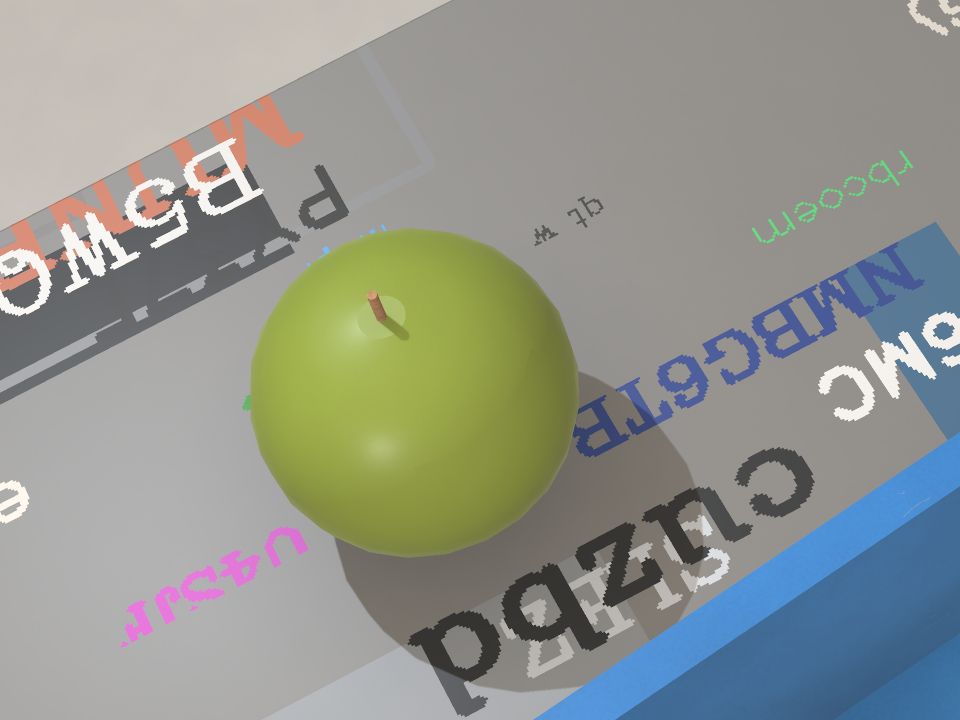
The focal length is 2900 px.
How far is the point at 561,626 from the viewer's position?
2.308ft

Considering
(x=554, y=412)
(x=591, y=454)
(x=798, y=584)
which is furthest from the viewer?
(x=591, y=454)

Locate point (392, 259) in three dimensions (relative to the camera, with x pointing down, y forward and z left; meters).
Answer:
(-0.024, 0.679, 0.021)

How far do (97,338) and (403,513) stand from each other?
135mm

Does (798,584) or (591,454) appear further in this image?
(591,454)

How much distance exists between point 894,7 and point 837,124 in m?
0.039

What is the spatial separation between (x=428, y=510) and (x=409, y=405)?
2.7cm

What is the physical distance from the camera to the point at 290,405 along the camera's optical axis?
67.4 centimetres

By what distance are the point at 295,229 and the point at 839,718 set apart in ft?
0.670

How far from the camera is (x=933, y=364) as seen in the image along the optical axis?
0.719 meters

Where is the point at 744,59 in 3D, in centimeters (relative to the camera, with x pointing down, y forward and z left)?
(-8.0, 77.4, -7.1)

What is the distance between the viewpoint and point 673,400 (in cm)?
72.8

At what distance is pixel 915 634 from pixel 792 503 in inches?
2.21

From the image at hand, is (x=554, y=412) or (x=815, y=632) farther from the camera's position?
(x=554, y=412)

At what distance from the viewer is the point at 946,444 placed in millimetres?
624

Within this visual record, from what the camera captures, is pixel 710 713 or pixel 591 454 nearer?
pixel 710 713

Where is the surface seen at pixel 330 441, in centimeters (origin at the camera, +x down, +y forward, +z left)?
(1.9, 66.8, 3.4)

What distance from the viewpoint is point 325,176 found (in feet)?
2.564

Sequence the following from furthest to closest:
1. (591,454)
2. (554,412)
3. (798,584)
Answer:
(591,454) → (554,412) → (798,584)

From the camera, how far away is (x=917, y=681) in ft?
2.218

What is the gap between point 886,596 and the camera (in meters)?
0.640

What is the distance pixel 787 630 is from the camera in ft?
2.046

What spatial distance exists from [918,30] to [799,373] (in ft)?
0.351
